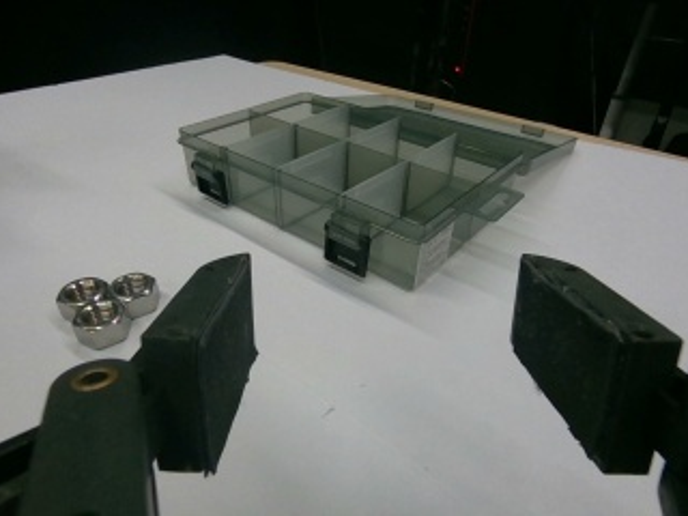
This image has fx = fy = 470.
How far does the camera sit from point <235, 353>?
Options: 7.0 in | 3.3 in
3.3 in
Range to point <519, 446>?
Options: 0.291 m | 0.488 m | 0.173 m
0.173 m
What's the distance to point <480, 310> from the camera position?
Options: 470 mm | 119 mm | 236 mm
236 mm
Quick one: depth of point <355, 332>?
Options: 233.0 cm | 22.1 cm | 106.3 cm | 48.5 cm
22.1 cm
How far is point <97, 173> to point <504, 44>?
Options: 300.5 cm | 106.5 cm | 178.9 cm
178.9 cm
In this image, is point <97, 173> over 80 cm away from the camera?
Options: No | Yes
No
